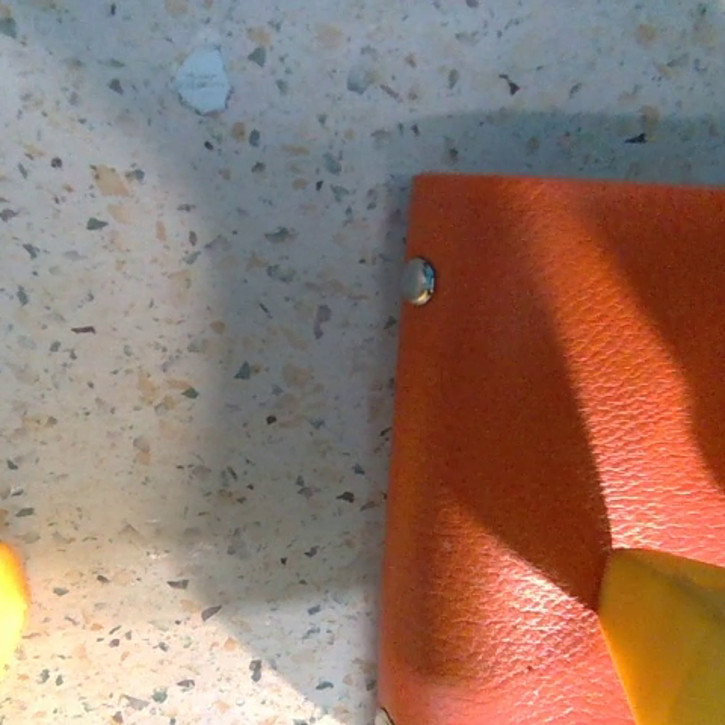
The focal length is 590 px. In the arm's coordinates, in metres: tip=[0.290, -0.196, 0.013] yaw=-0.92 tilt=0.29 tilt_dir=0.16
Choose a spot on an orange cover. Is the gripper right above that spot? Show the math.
Orange cover: pixel (588, 404)
Where the gripper would land: (301, 561)
Gap right in the picture ≈ 0.037 m
Gap up in the picture ≈ 0.031 m
Picture right, in the arm's axes = (cos(yaw), sin(yaw)) = (cos(-0.92), sin(-0.92)) = (0.606, -0.796)
Picture up, in the arm's axes = (-sin(yaw), cos(yaw)) = (0.796, 0.606)
Move = gap right × picture right + gap up × picture up = 0.037 × (0.606, -0.796) + 0.031 × (0.796, 0.606) = (0.047, -0.011) m
New position = tip + move = (0.290, -0.196) + (0.047, -0.011) = (0.337, -0.207) m
Length of the move = √(0.047² + (-0.011)²) = 0.048 m
Lined up (within 0.02 m)? 0.048 ≥ 0.02, so no
